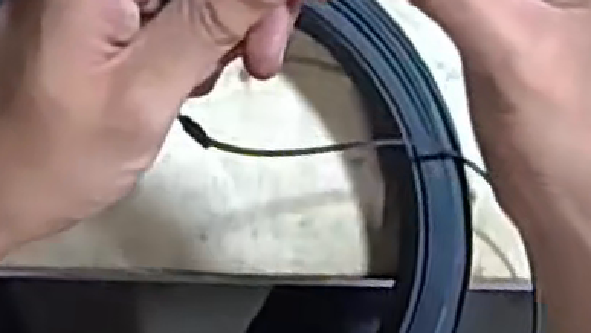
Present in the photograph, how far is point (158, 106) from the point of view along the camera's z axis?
0.996 ft

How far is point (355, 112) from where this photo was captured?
57.8 centimetres

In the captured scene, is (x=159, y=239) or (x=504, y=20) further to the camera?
(x=159, y=239)

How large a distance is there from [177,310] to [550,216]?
1013 mm

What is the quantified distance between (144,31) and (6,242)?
0.076m

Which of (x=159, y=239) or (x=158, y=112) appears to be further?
(x=159, y=239)

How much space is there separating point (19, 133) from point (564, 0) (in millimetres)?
158

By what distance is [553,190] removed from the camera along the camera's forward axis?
31.3 cm

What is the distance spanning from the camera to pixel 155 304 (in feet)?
4.211

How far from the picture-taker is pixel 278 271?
56.6 cm

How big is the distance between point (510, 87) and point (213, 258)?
28.9 centimetres

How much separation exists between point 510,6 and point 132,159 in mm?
116

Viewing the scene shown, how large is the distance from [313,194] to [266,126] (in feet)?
0.153

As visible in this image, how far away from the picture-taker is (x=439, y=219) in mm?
527

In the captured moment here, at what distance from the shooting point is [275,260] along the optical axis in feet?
1.859

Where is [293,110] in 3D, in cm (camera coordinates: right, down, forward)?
(-0.1, -3.0, 58.2)

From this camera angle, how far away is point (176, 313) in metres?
1.296

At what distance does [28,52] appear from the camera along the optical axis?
29.1 centimetres

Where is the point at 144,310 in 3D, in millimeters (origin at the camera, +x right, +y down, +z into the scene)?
(-185, 177, 1283)

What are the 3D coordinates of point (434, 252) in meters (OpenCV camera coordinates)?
(0.070, 0.043, 0.529)
